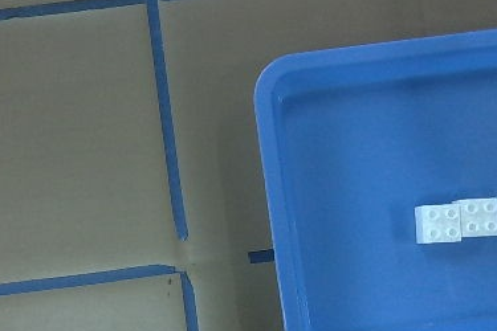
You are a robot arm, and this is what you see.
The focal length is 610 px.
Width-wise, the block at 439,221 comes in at 0.036 m.
